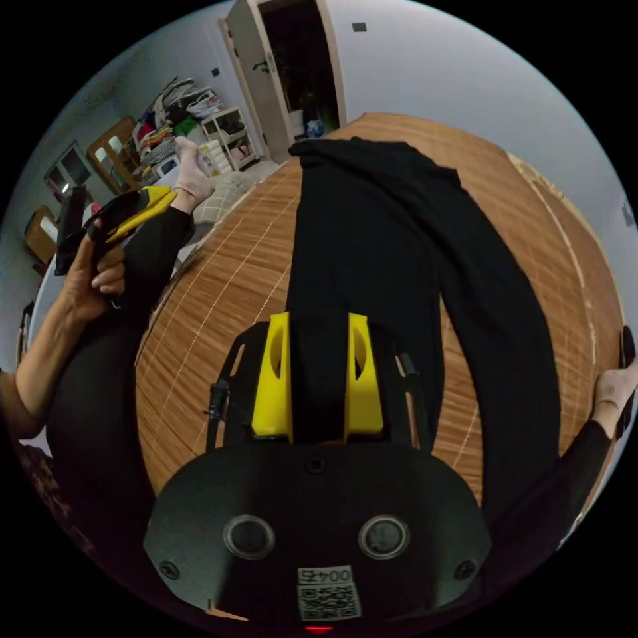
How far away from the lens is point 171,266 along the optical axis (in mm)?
397

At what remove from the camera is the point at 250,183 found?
0.611 m

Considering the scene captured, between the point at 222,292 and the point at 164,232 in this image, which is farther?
the point at 164,232

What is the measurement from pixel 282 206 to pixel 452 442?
484 millimetres

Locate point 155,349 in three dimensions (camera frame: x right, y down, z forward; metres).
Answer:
(-0.303, 0.046, 0.255)

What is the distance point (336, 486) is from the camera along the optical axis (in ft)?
0.130

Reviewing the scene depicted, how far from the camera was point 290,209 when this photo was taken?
32.8 centimetres

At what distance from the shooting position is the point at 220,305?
264 mm

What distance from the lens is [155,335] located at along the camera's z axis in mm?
266

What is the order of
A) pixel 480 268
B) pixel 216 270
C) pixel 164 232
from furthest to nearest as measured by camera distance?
pixel 164 232 → pixel 216 270 → pixel 480 268

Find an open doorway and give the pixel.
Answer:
(299, 60)

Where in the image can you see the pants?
(372, 252)

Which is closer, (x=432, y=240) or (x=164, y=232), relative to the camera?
(x=432, y=240)

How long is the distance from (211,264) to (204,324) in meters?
0.125

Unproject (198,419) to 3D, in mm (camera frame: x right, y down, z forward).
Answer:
(-173, 132, 207)

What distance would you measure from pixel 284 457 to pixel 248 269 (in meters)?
0.291

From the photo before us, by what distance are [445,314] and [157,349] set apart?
1.527ft

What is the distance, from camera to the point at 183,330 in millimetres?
259

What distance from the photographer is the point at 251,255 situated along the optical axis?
0.293 m
